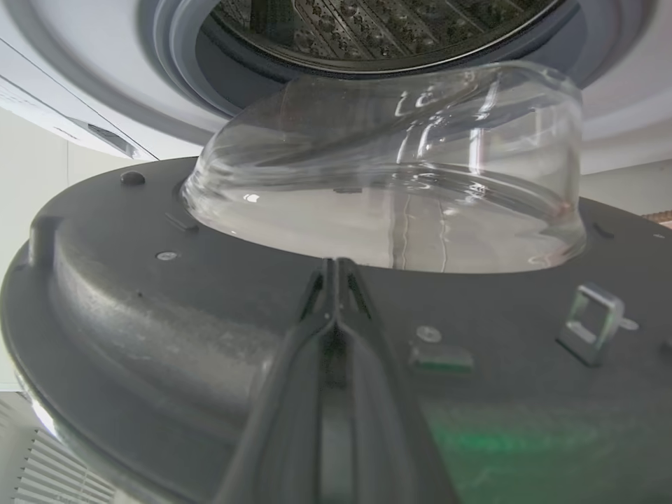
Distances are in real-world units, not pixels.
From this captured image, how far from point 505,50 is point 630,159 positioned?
239 millimetres

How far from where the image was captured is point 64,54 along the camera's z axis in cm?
22.9

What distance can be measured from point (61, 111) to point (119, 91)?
7.9 cm

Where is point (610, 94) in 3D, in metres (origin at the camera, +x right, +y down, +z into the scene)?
(0.229, -0.132, 0.286)

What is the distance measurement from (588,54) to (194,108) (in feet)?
1.128

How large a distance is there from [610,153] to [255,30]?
0.441 metres

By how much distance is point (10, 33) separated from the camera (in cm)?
19.0

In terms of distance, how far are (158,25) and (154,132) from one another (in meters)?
0.205

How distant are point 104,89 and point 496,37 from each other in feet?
1.252

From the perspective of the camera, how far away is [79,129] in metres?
0.386

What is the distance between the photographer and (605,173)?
513 millimetres

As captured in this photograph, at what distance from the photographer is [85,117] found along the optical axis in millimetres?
343

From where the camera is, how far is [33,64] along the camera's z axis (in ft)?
0.750

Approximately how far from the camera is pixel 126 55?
241mm

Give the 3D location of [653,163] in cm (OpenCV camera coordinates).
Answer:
(44.4, -12.4, 47.8)

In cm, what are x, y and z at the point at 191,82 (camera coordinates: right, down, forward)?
(-12.4, -14.5, 29.0)

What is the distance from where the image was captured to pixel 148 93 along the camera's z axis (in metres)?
0.313

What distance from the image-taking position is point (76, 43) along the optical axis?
8.68 inches
